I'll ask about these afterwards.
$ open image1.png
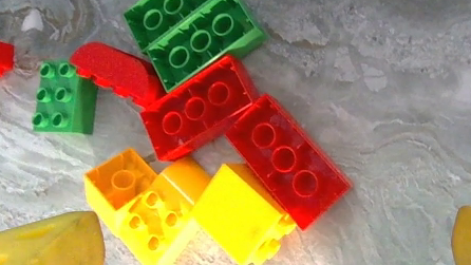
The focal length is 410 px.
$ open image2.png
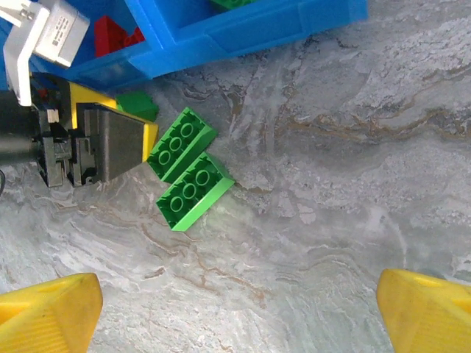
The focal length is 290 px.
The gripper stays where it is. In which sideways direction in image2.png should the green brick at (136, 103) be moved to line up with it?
right

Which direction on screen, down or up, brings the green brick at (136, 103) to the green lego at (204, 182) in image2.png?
down

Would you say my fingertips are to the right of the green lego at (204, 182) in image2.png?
yes

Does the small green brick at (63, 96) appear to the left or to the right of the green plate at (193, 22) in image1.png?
left

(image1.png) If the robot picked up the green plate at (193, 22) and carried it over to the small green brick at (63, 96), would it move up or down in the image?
down

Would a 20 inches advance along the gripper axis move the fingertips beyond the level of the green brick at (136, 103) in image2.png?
yes

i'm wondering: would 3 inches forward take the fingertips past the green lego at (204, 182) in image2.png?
no

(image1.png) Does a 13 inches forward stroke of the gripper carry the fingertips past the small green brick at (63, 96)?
yes

